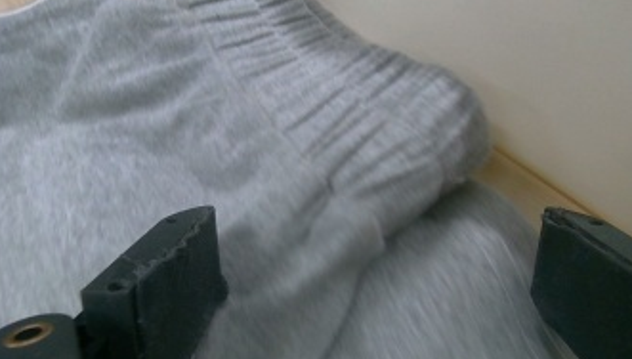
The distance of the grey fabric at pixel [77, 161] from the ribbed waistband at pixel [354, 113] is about 4 inches.
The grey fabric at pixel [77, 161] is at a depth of 6 inches.
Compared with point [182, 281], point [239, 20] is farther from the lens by 5 inches.
